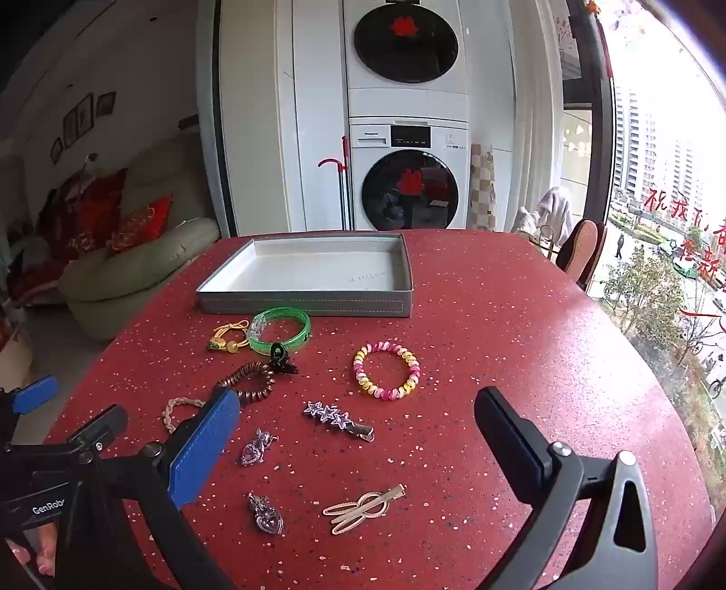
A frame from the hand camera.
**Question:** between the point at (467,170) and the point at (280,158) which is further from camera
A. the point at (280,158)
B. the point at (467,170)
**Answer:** B. the point at (467,170)

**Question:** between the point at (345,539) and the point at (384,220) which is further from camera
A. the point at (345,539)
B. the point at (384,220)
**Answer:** B. the point at (384,220)

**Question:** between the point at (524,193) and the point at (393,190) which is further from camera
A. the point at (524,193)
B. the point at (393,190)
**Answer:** B. the point at (393,190)

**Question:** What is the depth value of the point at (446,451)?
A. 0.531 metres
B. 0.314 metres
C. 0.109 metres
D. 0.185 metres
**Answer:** D. 0.185 metres

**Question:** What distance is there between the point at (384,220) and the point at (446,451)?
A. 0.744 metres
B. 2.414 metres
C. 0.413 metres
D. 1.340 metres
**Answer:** D. 1.340 metres

